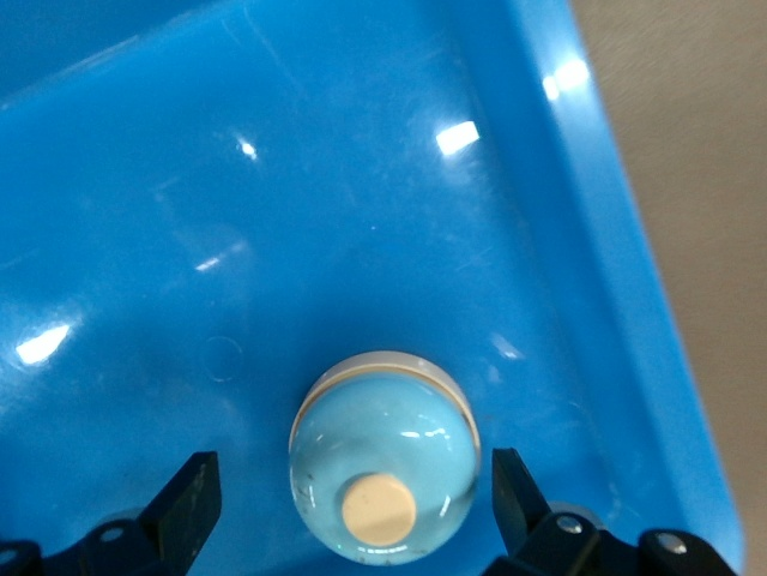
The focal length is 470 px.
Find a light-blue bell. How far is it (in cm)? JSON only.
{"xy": [385, 469], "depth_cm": 13.3}
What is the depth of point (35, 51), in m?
0.14
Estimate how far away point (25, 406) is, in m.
0.17
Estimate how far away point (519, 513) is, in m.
0.12
